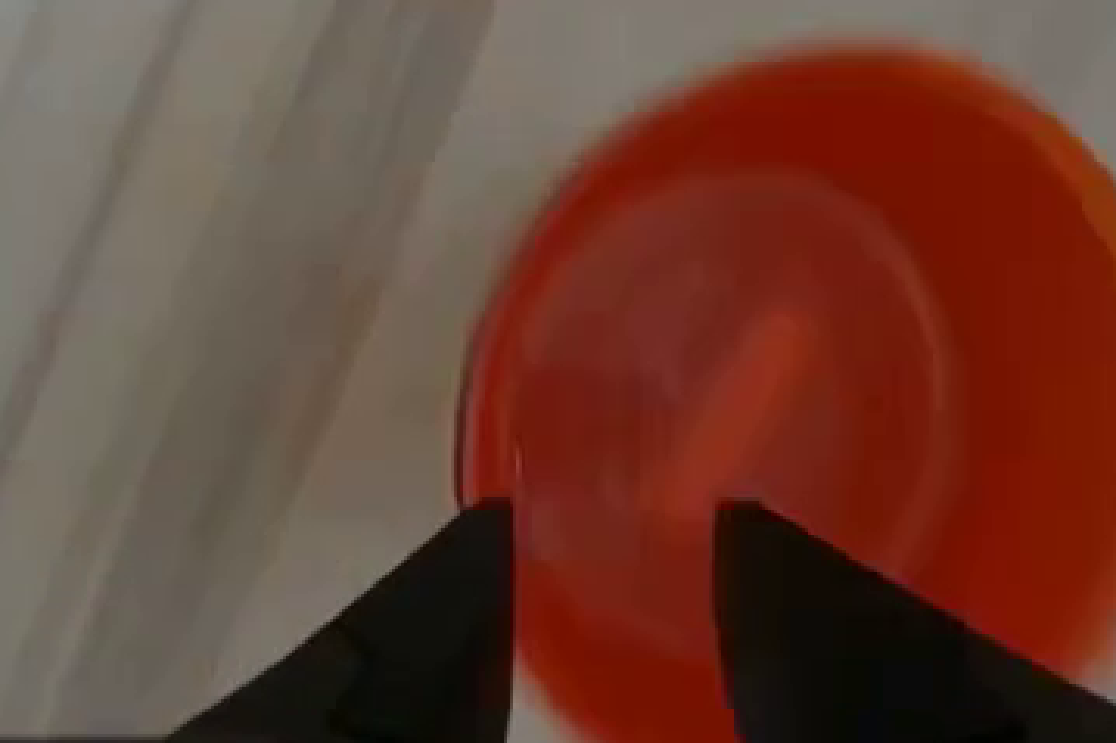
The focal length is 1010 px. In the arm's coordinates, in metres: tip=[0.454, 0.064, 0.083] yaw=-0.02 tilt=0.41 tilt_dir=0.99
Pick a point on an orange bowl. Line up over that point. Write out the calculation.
Orange bowl: at (828, 315)
Going straight down, the gripper lands at: (493, 481)
Error right in the picture ≈ 0.061 m
Error up in the picture ≈ 0.031 m
Picture right, in the arm's axes = (cos(yaw), sin(yaw)) = (cos(-0.02), sin(-0.02)) = (1.000, -0.020)
Picture up, in the arm's axes = (-sin(yaw), cos(yaw)) = (0.020, 1.000)
Move = error right × picture right + error up × picture up = 0.061 × (1.000, -0.020) + 0.031 × (0.020, 1.000) = (0.062, 0.030) m
Goal = tip + move = (0.454, 0.064) + (0.062, 0.030) = (0.516, 0.094) m
Distance to move = √(0.062² + 0.030²) = 0.069 m
Lined up before moving (within 0.02 m)? 0.069 ≥ 0.02, so no
